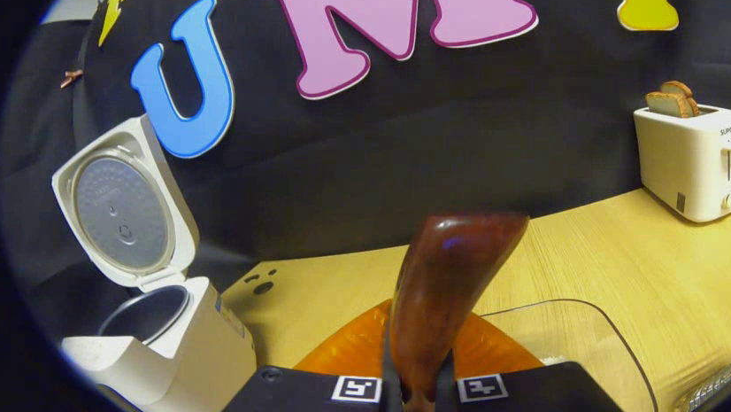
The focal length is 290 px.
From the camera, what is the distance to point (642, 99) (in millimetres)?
268

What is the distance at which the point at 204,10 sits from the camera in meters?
0.321

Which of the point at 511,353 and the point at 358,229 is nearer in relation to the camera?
the point at 511,353

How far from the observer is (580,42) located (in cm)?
25.0

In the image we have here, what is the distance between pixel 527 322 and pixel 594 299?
0.282 ft

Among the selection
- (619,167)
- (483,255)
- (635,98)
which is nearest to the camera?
(483,255)

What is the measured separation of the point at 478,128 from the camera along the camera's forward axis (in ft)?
1.258

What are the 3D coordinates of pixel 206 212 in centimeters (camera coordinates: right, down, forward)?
(-38.4, 2.6, 61.3)

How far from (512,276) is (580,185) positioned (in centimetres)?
23.4

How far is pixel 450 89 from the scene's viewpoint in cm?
35.5

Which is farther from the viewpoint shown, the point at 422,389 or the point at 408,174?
the point at 408,174

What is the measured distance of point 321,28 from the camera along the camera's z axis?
32.7cm

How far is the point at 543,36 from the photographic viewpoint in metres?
0.265

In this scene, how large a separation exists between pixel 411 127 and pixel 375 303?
0.312 m

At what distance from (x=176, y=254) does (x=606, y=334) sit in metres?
0.533

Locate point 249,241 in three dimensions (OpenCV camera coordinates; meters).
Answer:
(-0.287, 0.102, 0.658)

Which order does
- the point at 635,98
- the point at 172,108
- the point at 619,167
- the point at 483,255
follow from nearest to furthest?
the point at 483,255 → the point at 635,98 → the point at 619,167 → the point at 172,108

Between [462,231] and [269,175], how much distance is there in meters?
0.490

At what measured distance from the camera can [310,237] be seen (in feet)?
2.000

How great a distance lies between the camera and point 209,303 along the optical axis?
0.273m

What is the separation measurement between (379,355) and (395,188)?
40.6 centimetres

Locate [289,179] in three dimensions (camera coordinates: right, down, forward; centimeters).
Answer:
(-13.9, -5.2, 50.8)

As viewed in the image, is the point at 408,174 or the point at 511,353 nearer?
the point at 511,353
